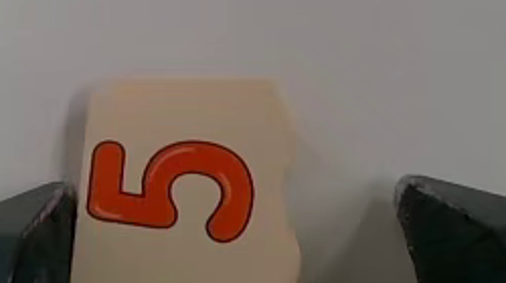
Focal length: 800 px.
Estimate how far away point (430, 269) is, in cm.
9.0
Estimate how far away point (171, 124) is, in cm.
10.6
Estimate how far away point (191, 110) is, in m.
0.11
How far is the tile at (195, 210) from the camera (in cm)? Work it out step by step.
Actual size ≈ 2.5 cm
Endpoints: (81, 210), (284, 210)
Size in pixels = 284 - 81 = 203 px
Distance = focal length × actual size / size in pixels = 800 × 2.5 / 203 = 9.9 cm
